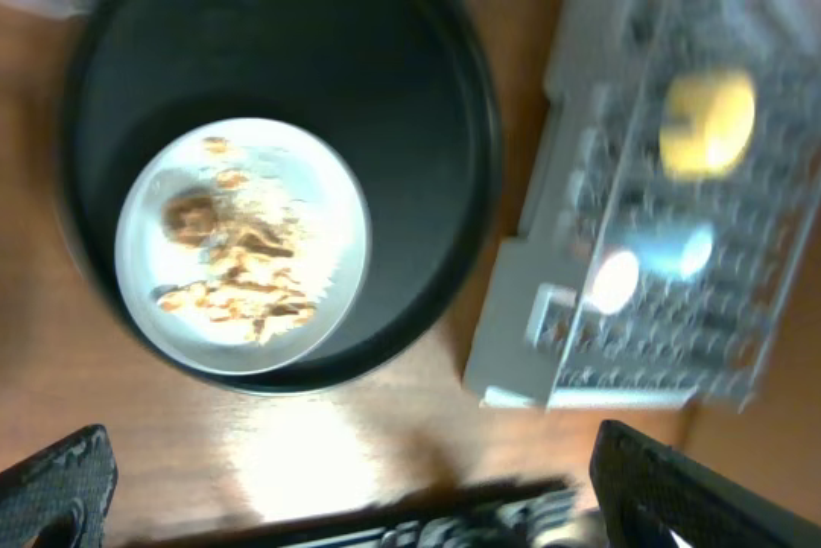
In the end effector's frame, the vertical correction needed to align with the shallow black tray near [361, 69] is 4.7 cm up.
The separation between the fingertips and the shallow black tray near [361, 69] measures 35.6 cm.
